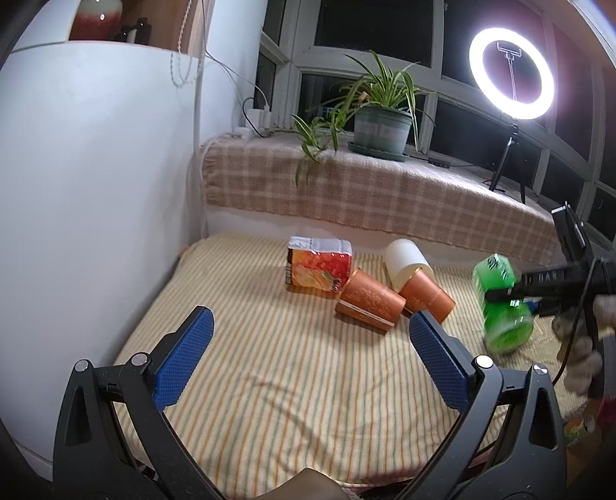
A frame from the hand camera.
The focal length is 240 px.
Input: At which pixel can you see the checked ledge, and how far away, in cm?
Output: x=365, y=196, 42.8 cm
Input: Is there a potted plant in this image? Answer yes or no.
Output: Yes
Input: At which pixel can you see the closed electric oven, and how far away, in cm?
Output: I can't find the closed electric oven in this picture.
Input: Quick check: how far is the point at x=489, y=326 from the point at x=208, y=427?
Output: Around 32.0 cm.
Input: Point to a white cup, then give the depth in cm.
Output: x=408, y=257, 36.7 cm
Input: So is the point at x=199, y=116 further from the camera than 22 cm, would you say? Answer yes or no.
Output: Yes
Input: What is the distance between the camera and the red-orange juice cup located at x=319, y=267?
Output: Estimated at 33.7 cm.
